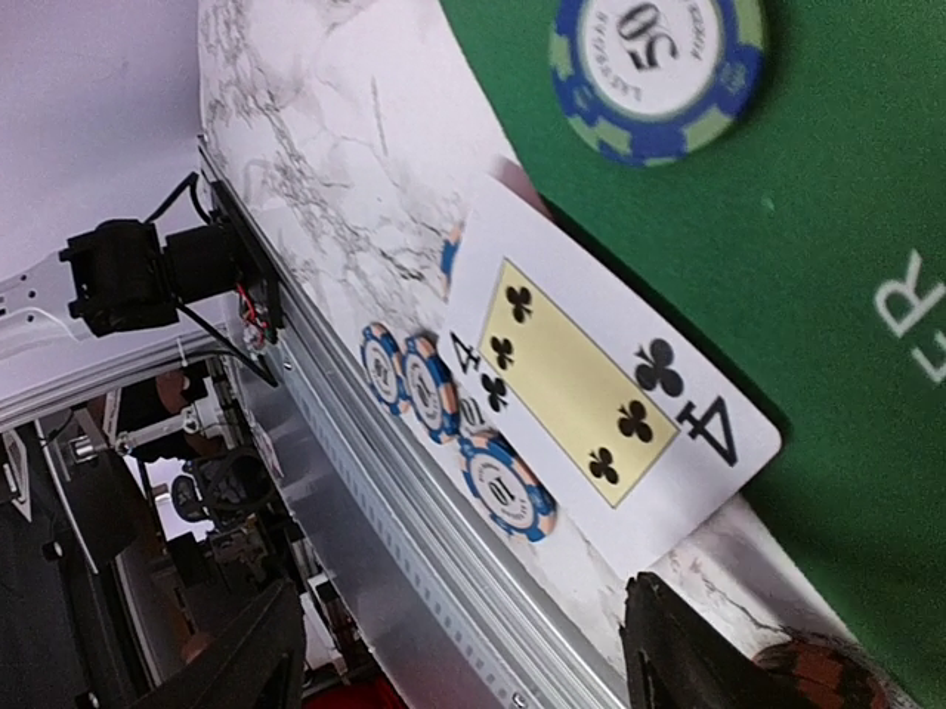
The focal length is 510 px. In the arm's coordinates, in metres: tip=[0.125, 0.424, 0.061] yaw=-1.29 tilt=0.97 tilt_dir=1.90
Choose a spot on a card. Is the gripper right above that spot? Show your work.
Card: at (636, 432)
Spot straight below the gripper: (606, 519)
Offset right in the image ≈ 0.002 m
Offset up in the image ≈ 0.029 m
Image right, in the arm's axes = (cos(yaw), sin(yaw)) = (cos(-1.29), sin(-1.29)) = (0.277, -0.961)
Image up, in the arm's axes = (-sin(yaw), cos(yaw)) = (0.961, 0.277)
Move = offset right · image right + offset up · image up = 0.002 · (0.277, -0.961) + 0.029 · (0.961, 0.277) = (0.028, 0.006) m
Goal = tip + move = (0.125, 0.424) + (0.028, 0.006) = (0.153, 0.430) m
Length of the move = √(0.028² + 0.006²) = 0.029 m
Lined up (within 0.02 m)? 0.029 ≥ 0.02, so no
